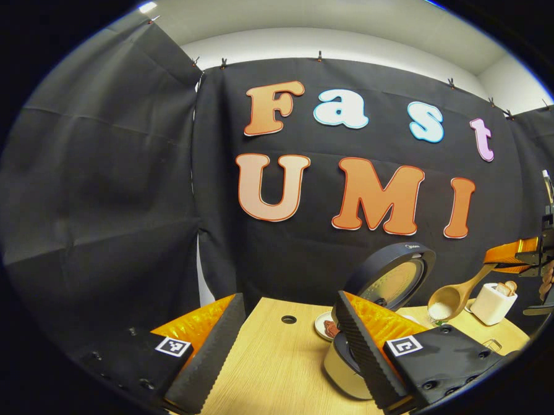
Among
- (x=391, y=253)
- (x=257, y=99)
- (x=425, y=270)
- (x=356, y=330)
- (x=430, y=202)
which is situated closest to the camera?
(x=356, y=330)

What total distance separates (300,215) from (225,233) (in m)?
0.418

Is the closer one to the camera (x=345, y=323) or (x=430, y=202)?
(x=345, y=323)

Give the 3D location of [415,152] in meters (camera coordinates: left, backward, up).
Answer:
(-0.586, -0.660, 0.269)

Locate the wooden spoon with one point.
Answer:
(451, 296)

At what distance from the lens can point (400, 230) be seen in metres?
0.689

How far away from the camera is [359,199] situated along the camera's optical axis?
28.55 inches

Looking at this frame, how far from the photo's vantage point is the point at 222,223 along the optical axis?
3.176 ft

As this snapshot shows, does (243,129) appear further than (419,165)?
Yes

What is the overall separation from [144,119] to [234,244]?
0.798 m

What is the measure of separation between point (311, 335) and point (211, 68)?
159.1cm

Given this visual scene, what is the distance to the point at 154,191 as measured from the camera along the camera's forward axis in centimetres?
66.0

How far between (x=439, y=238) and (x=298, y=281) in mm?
694

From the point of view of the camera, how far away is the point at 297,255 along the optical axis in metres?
0.832

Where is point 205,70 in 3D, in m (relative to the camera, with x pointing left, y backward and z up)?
(0.450, -0.878, 0.958)

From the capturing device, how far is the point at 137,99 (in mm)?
482

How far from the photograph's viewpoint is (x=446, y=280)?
628mm

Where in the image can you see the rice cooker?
[342, 367]

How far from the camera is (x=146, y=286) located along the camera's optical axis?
22.31 inches
